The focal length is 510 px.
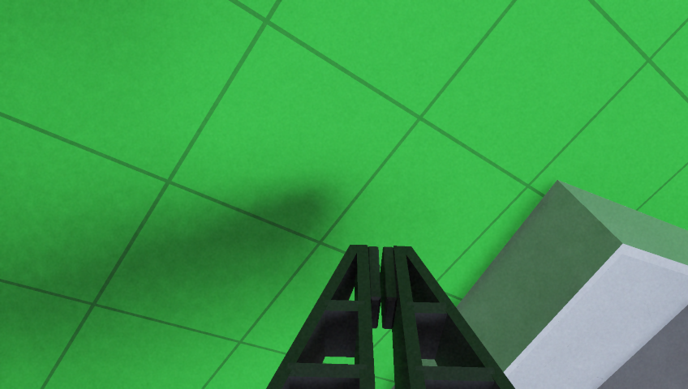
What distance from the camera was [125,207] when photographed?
0.461 ft

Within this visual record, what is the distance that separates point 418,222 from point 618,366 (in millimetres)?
160

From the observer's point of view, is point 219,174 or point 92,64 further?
point 219,174

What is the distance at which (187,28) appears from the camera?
4.62 inches

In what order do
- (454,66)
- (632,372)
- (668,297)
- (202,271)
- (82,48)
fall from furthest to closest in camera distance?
1. (632,372)
2. (668,297)
3. (202,271)
4. (454,66)
5. (82,48)

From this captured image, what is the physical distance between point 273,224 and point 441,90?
0.209 feet

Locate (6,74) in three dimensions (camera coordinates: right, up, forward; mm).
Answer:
(-76, 27, 114)

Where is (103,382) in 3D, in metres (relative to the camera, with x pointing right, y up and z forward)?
(-0.085, -0.066, 0.179)

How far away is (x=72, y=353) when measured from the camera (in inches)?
6.59

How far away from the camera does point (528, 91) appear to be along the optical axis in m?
0.149

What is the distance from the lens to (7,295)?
0.148 meters

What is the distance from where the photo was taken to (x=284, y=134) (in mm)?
139

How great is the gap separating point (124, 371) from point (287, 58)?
12.6 centimetres

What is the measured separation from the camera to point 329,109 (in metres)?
0.138

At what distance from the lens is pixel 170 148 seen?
0.438ft

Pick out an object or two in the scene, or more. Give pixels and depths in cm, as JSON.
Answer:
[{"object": "tray", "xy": [608, 321], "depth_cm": 22.7}]

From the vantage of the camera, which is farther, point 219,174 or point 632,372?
point 632,372

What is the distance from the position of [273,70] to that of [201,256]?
0.063 meters
